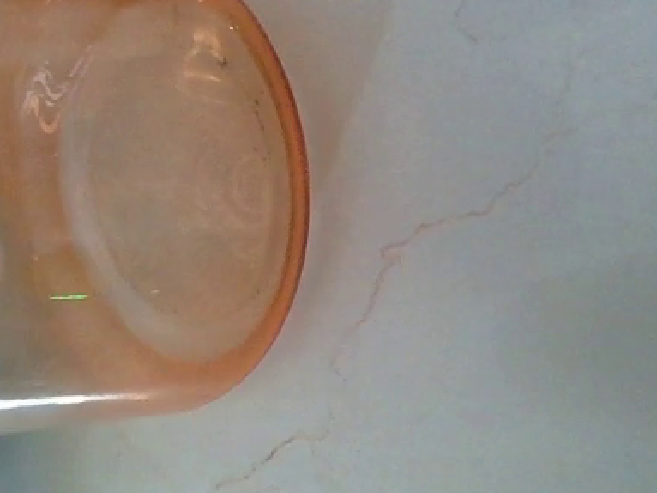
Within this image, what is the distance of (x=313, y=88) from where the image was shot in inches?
5.42

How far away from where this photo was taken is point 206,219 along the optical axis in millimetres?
155

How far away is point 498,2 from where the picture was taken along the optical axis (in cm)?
11.4

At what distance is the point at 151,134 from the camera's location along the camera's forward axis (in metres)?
0.159

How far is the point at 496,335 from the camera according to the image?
121mm

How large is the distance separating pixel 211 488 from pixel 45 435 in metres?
0.076

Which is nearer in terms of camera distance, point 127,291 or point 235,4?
point 235,4

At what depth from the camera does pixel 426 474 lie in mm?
133

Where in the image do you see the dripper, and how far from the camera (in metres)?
[114, 170], 0.167 metres

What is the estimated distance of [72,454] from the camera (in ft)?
0.676

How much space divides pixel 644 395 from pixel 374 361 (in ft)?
0.166

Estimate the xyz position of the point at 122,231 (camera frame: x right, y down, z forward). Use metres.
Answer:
(-0.051, -0.004, 0.168)

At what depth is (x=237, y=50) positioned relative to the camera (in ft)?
0.477

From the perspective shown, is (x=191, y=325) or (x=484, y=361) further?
(x=191, y=325)

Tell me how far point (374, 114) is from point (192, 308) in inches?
2.56

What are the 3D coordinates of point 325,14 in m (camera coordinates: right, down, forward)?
(-0.001, -0.045, 0.134)

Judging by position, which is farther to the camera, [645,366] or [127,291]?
[127,291]

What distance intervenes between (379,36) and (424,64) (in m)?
0.011
